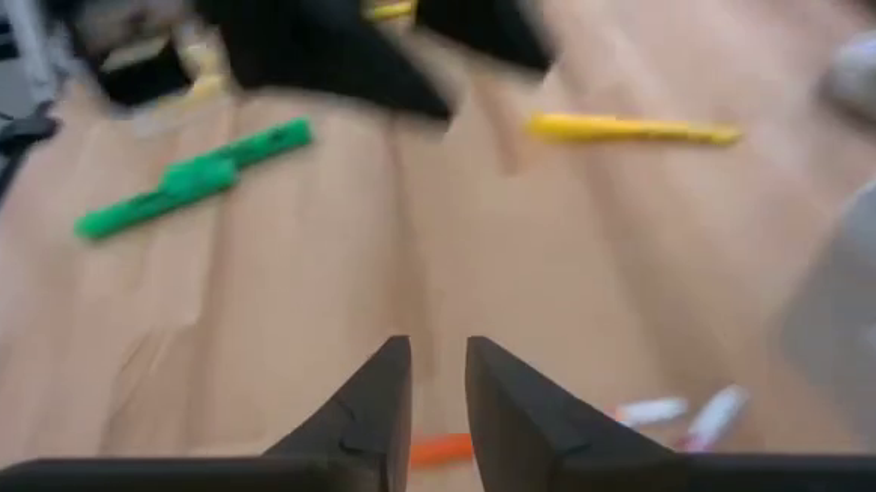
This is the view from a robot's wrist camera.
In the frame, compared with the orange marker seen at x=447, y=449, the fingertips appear higher.
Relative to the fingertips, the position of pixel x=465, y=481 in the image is lower.
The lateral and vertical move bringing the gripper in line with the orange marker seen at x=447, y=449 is 14 mm right and 104 mm down.
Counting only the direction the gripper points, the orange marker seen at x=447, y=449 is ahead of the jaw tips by 92 mm.
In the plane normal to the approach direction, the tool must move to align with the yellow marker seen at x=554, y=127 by 101 mm right and 32 mm up.
